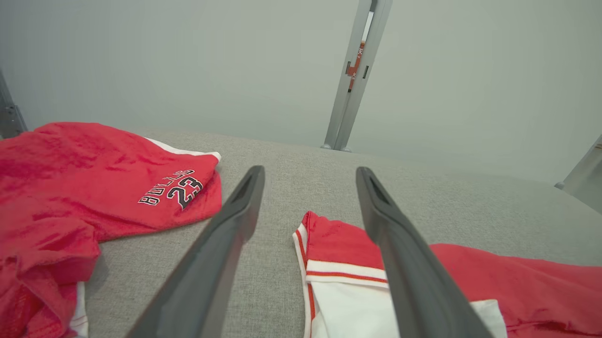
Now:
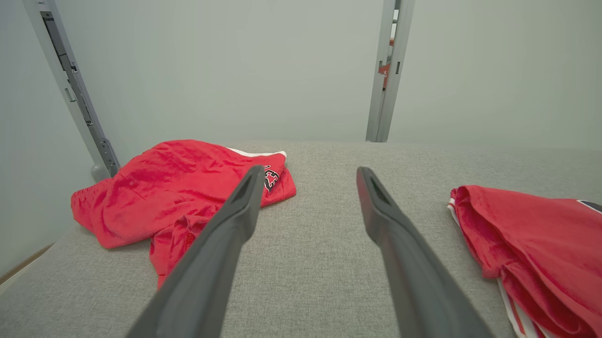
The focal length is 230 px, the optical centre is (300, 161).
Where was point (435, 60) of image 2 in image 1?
[403, 70]
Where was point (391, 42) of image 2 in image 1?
[362, 45]
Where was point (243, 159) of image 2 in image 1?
[164, 157]
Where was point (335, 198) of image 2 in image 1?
[270, 222]
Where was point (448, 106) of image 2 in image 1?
[409, 120]
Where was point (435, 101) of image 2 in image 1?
[397, 113]
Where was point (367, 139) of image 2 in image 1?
[325, 144]
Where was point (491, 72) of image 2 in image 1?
[453, 92]
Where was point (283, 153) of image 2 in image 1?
[216, 154]
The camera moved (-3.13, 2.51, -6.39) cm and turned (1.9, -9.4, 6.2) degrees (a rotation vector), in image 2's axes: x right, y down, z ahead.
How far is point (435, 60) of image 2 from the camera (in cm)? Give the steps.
Match in image 1: (403, 70)
Lens distortion: small
Without the rotation = (403, 70) rotated by (-1.9, 9.4, -6.2) degrees = (439, 58)
Parallax in x = 439 - 435 = 4 px, too small to triangulate
Depth: about 67.0 cm
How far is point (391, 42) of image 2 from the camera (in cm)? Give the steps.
Match in image 1: (362, 45)
Lens distortion: small
Without the rotation = (362, 45) rotated by (-1.9, 9.4, -6.2) degrees = (390, 40)
Parallax in y = 40 - 42 = -2 px, too small to triangulate
Depth: about 66.2 cm
